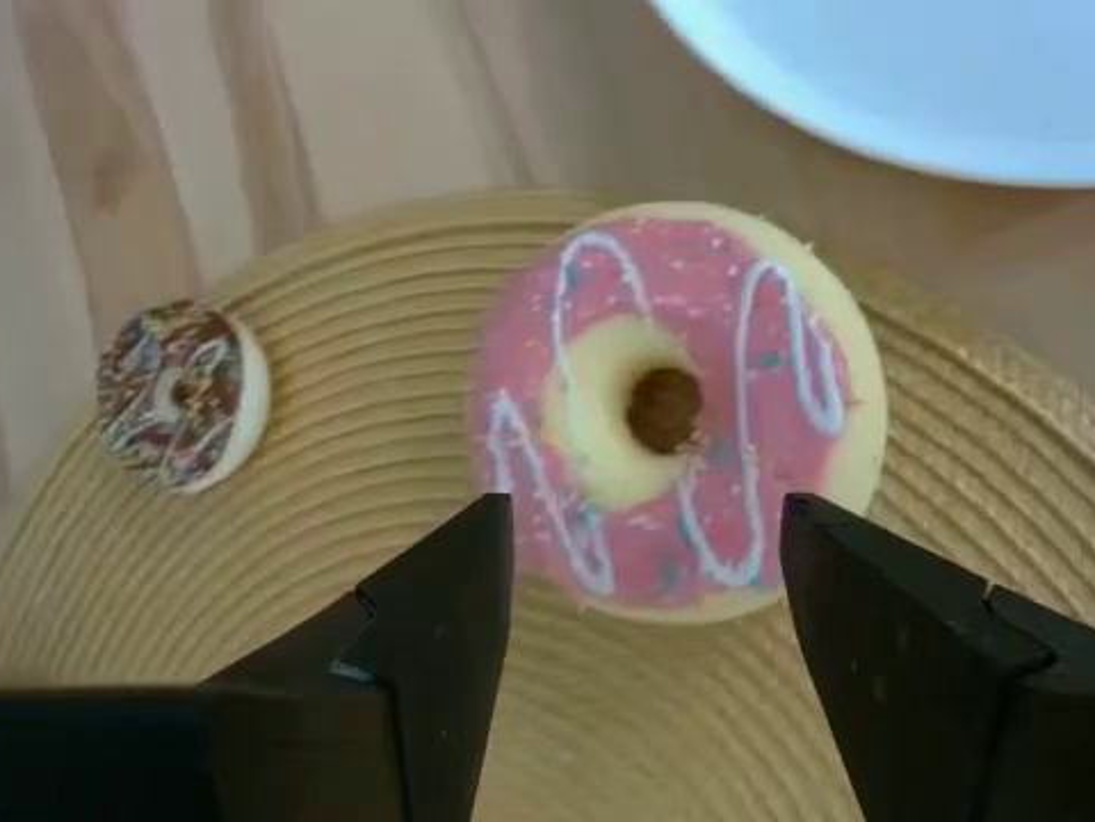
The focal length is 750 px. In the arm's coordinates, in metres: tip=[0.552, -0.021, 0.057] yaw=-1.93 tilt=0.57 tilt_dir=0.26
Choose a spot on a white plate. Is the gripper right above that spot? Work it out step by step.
White plate: at (1034, 92)
Where the gripper would land: (702, 525)
Gap right in the image ~ 0.061 m
Gap up in the image ~ 0.084 m
Image right, in the arm's axes = (cos(yaw), sin(yaw)) = (cos(-1.93), sin(-1.93)) = (-0.352, -0.936)
Image up, in the arm's axes = (-sin(yaw), cos(yaw)) = (0.936, -0.352)
Move = gap right * image right + gap up * image up = 0.061 * (-0.352, -0.936) + 0.084 * (0.936, -0.352) = (0.057, -0.087) m
New position = tip + move = (0.552, -0.021) + (0.057, -0.087) = (0.609, -0.108) m
Distance to move = sqrt(0.057**2 + (-0.087)**2) = 0.104 m
Lined up (within 0.02 m)? 0.104 >= 0.02, so no
